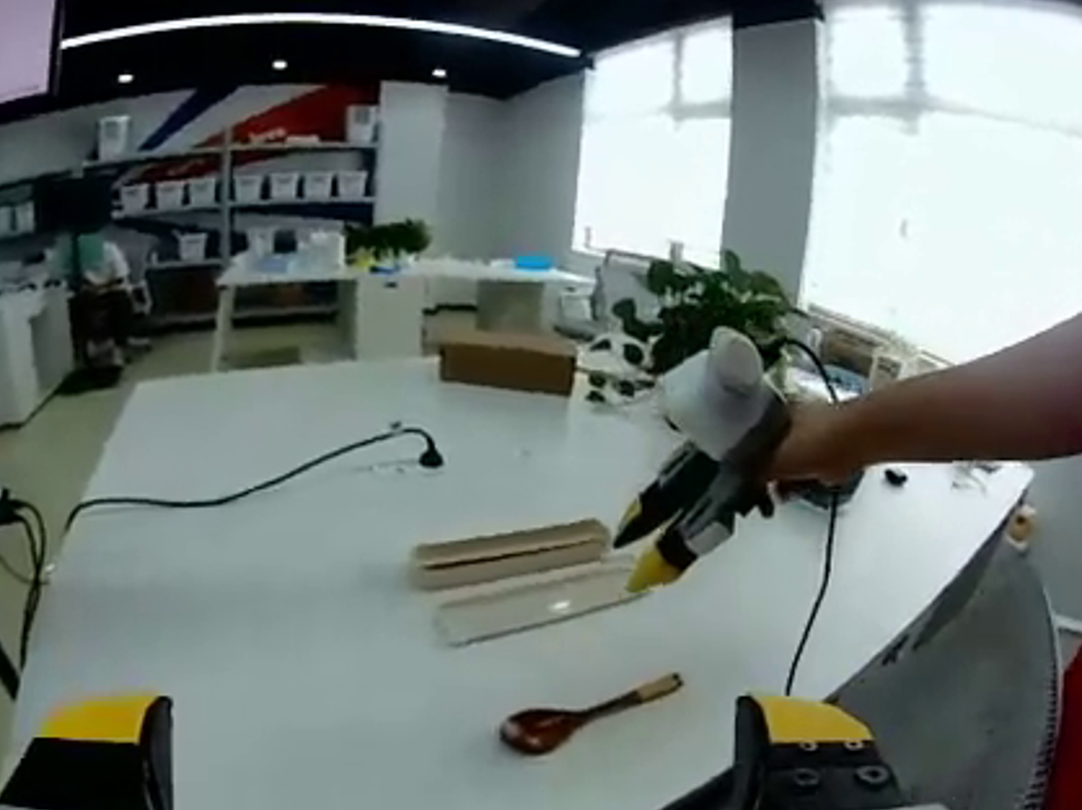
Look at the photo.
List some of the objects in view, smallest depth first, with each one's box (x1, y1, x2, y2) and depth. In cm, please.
- brown wooden spoon: [500, 673, 683, 756]; 38.7 cm
- open cardboard box: [412, 520, 611, 590]; 60.4 cm
- green potted plant: [611, 251, 792, 375]; 109.9 cm
- brown cardboard box: [440, 329, 577, 396]; 119.7 cm
- green potted plant: [347, 217, 432, 264]; 361.8 cm
- white storage bin: [96, 114, 132, 160]; 447.5 cm
- white storage bin: [186, 173, 217, 207]; 494.7 cm
- white storage bin: [233, 173, 264, 202]; 504.9 cm
- white storage bin: [347, 104, 381, 145]; 528.9 cm
- white storage bin: [337, 171, 370, 199]; 541.2 cm

